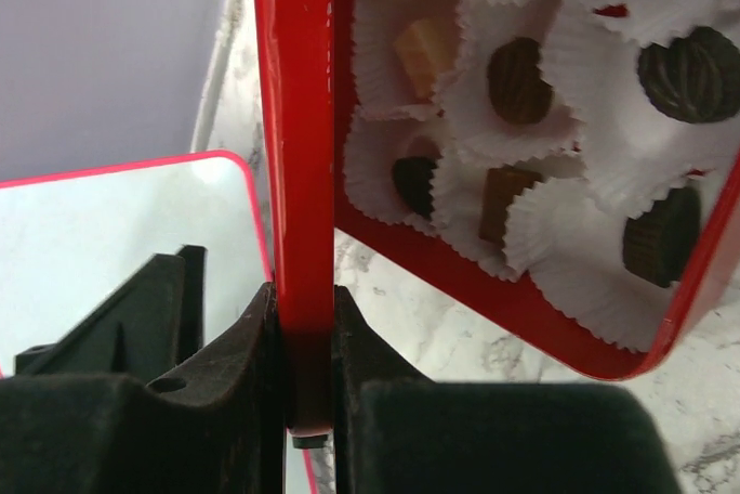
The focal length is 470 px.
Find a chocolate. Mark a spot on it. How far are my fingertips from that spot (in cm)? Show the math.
Where the fingertips would meet: pixel (311, 296), depth ≈ 14.9 cm
Chocolate: pixel (694, 74), depth ≈ 15.1 cm
Ahead = object depth − fingertip depth = 15.1 − 14.9 = 0.2 cm
Right of the fingertips ≈ 12.4 cm
Down from the fingertips ≈ -7.2 cm
Total distance = √(ahead² + right² + down²) = √(0.2² + 12.4² + (-7.2)²) = 14.3 cm
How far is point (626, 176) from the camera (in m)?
0.174
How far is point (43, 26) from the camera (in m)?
0.347
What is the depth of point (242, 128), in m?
0.438
